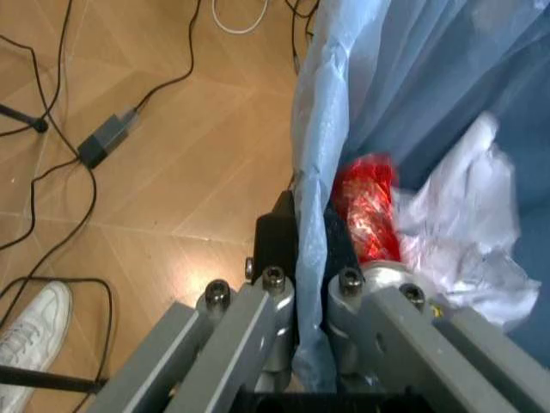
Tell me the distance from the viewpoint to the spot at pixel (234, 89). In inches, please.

Looks like 35.5 in.

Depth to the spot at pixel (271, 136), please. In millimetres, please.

Estimated at 878 mm.

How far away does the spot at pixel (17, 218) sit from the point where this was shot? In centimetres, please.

Around 72.0 cm.

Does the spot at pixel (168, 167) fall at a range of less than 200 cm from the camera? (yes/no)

Yes.

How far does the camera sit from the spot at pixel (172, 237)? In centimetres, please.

Roughly 76.1 cm from the viewpoint.

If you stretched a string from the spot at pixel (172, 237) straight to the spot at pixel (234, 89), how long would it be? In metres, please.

Around 0.406 m, point to point.

